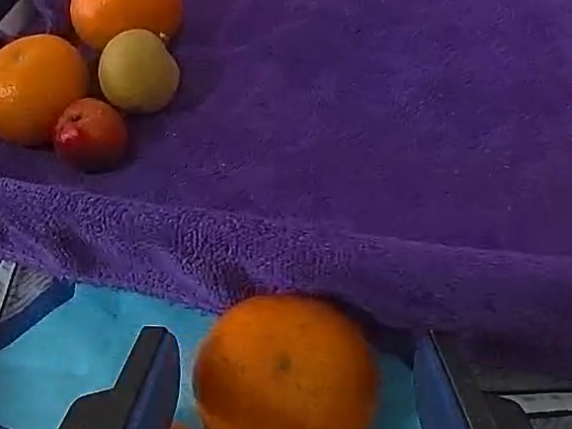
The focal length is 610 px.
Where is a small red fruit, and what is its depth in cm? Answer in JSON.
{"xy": [88, 133], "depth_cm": 17.6}
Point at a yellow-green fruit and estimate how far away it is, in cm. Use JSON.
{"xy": [137, 75], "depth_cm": 18.5}
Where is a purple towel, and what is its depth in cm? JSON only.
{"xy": [401, 48], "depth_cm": 20.9}
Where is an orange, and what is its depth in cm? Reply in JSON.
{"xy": [286, 374], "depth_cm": 11.7}
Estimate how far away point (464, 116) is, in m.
0.186
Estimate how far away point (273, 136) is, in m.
0.188
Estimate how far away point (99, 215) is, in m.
0.137
